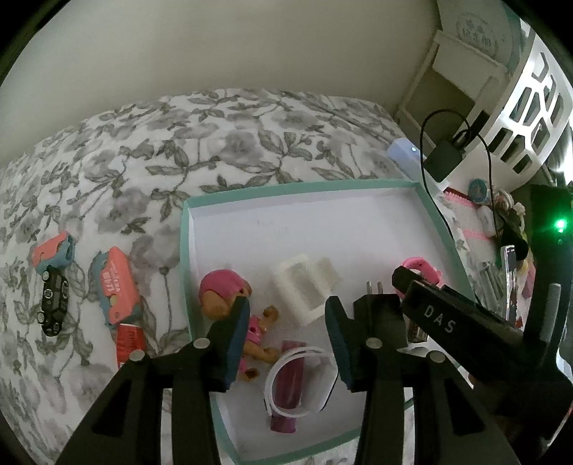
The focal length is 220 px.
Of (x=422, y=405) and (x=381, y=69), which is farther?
(x=381, y=69)

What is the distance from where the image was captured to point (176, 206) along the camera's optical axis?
208 millimetres

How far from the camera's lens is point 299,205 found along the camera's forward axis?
0.746 feet

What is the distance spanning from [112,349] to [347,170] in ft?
1.10

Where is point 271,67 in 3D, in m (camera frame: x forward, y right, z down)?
(0.340, -0.028, -0.364)

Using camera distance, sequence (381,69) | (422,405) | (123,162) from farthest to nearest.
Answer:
(381,69)
(123,162)
(422,405)

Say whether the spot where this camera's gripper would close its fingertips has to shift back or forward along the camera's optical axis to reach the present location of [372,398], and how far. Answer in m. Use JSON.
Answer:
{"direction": "back", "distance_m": 0.081}

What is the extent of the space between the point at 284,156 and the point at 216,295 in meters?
0.20

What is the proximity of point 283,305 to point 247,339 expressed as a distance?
0.161ft

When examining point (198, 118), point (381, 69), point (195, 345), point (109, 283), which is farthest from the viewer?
point (381, 69)

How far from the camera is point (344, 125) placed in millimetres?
327

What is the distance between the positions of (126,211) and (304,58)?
0.43 meters

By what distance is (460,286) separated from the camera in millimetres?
205

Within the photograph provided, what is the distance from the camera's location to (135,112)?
0.28m

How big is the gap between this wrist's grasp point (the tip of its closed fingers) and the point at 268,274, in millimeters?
62

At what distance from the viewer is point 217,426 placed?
0.354 ft

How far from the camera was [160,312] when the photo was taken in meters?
0.16

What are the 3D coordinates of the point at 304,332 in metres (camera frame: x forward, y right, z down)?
(0.172, 0.015, 0.072)

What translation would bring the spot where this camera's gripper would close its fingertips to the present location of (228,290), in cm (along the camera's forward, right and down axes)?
(1.2, -3.8, -0.5)

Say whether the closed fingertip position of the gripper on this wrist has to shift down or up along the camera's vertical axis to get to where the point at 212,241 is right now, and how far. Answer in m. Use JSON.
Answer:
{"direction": "up", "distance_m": 0.038}

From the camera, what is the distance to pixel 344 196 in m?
0.24

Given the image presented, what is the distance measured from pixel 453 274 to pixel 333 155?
0.23 m

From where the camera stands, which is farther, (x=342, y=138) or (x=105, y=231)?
(x=342, y=138)

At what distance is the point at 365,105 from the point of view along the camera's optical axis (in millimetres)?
392

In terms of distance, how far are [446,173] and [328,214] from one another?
0.669ft

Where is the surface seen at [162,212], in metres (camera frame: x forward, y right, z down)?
(0.202, -0.128, -0.035)

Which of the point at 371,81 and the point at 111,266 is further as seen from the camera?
the point at 371,81
